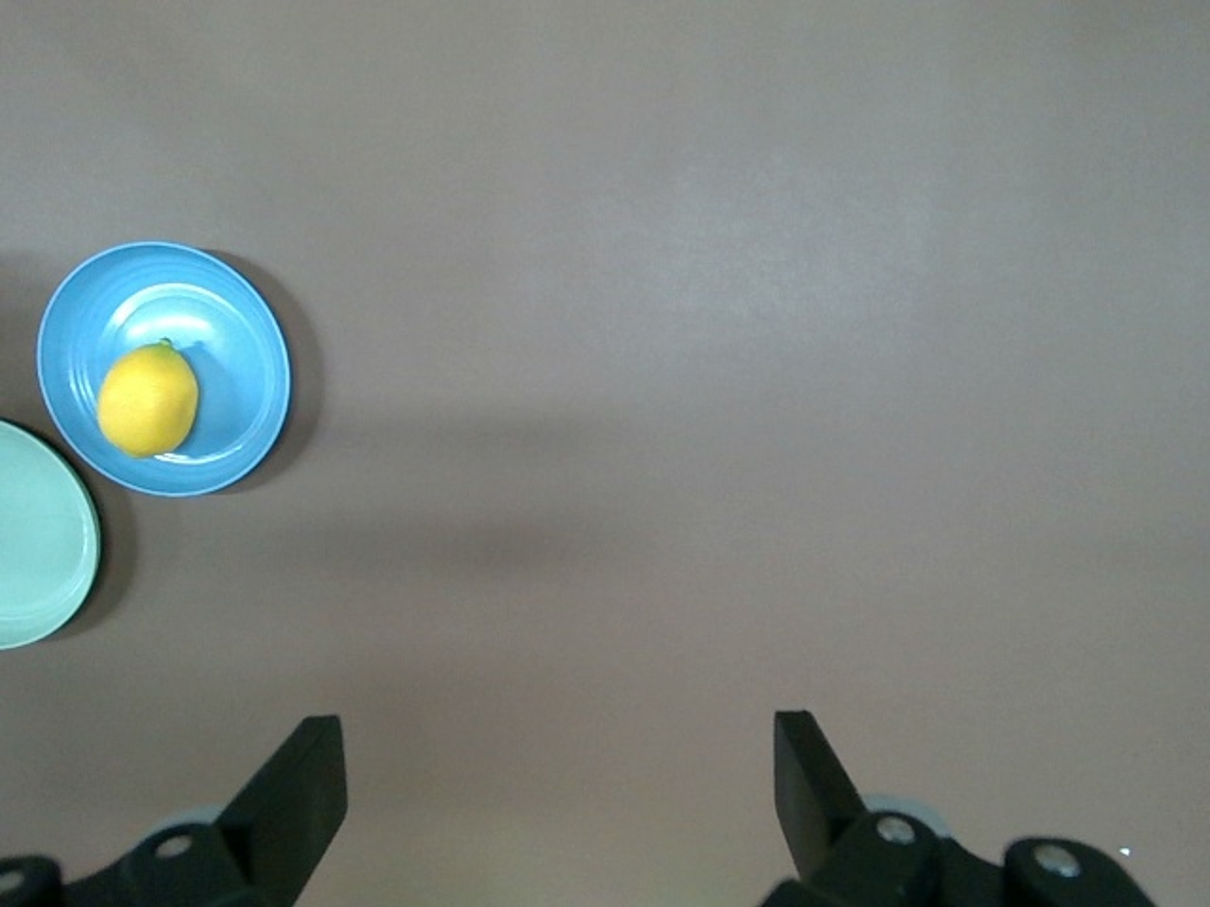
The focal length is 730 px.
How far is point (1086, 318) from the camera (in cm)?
57.1
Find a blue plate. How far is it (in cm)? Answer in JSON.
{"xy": [137, 293], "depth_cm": 57.8}
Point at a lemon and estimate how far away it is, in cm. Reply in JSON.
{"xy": [148, 388], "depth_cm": 54.3}
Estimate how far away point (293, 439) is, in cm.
60.3
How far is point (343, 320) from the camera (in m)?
0.586
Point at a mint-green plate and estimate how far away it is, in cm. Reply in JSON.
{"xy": [48, 514], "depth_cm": 60.8}
